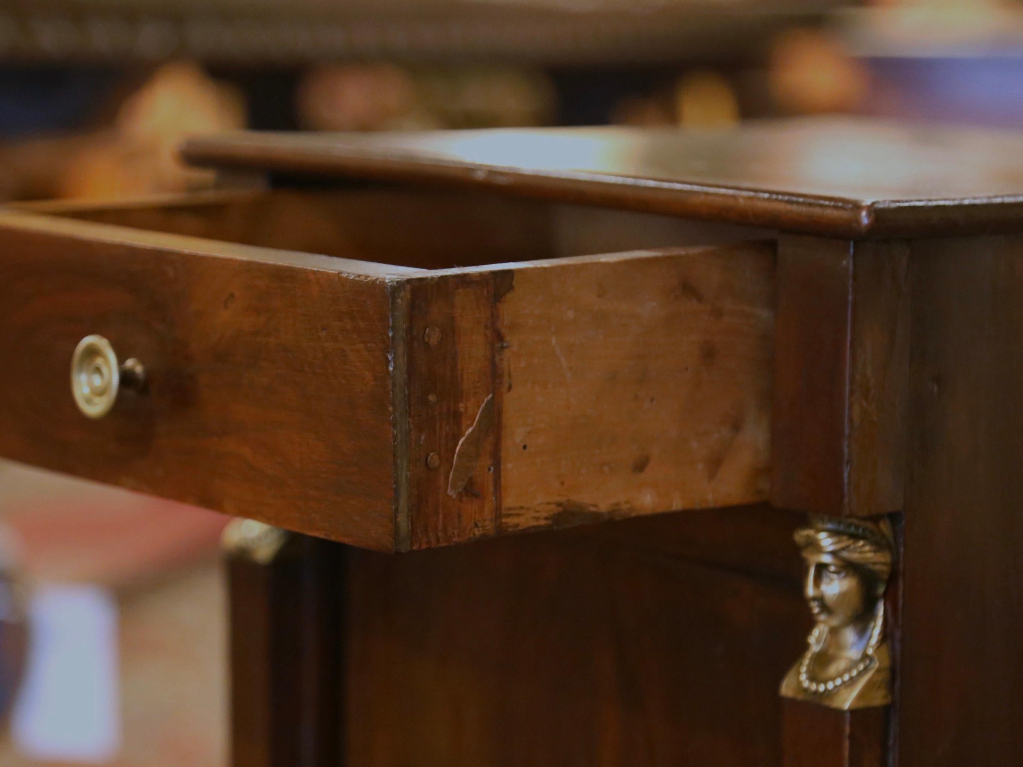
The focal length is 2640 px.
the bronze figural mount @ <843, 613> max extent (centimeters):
7
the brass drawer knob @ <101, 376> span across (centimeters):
3
